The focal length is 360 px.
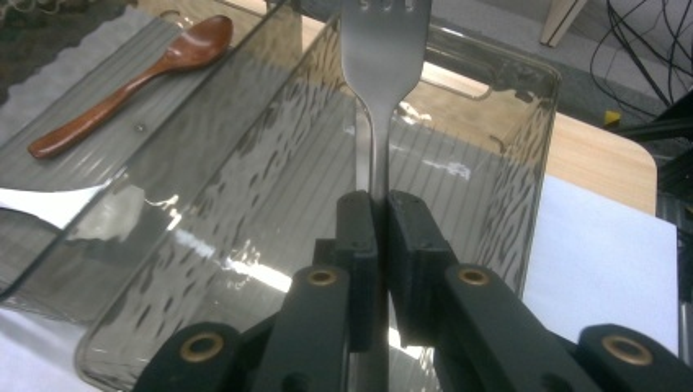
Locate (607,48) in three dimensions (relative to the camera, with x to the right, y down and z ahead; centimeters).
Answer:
(106.1, -60.3, 143.3)

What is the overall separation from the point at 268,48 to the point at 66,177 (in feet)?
0.55

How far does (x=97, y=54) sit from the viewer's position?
0.29 m

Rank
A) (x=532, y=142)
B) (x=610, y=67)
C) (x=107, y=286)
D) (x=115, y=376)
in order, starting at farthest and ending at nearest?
(x=610, y=67), (x=532, y=142), (x=107, y=286), (x=115, y=376)

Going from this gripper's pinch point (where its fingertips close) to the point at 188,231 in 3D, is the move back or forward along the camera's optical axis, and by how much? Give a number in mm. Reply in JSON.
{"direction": "forward", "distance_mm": 59}

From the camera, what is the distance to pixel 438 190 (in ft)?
0.88

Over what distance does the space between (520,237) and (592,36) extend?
1.72m

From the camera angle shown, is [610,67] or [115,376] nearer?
[115,376]

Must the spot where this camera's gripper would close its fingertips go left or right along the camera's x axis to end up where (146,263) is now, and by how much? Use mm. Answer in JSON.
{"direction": "left", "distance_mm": 94}

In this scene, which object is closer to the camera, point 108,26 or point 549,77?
point 549,77

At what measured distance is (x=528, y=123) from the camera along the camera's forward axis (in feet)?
0.84

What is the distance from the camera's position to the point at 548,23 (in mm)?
1425

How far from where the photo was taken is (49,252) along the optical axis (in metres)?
0.15

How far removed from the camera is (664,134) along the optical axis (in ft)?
2.92

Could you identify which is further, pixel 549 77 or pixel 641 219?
pixel 641 219

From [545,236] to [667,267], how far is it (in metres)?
0.09

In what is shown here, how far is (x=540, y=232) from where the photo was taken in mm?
258

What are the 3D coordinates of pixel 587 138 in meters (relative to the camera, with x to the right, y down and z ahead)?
(0.217, -0.052, 0.316)

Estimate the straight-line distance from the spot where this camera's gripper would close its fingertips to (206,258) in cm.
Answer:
12.5

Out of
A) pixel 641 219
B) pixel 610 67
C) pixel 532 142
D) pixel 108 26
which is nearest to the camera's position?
pixel 532 142

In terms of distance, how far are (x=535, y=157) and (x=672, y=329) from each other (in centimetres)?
15.4

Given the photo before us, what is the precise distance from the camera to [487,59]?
24.8cm

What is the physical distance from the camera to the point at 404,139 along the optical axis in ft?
0.94

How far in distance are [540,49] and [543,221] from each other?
1.42m

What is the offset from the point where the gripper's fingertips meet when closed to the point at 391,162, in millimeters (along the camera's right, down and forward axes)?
(26, -33, 163)

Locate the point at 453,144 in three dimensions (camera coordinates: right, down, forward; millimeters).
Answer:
(88, -42, 289)

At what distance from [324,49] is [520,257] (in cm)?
18.1
